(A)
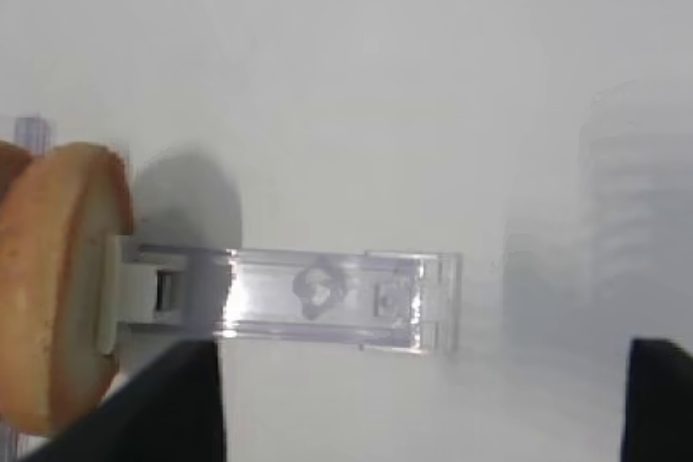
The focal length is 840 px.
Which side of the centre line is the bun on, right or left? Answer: left
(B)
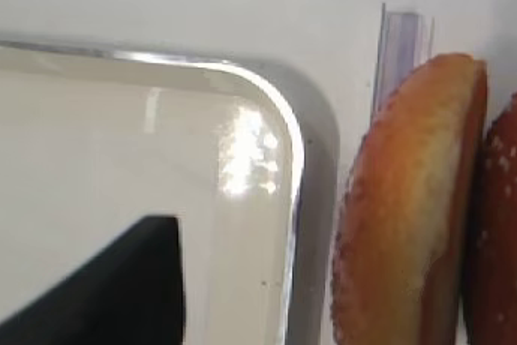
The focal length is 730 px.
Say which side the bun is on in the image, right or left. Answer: right
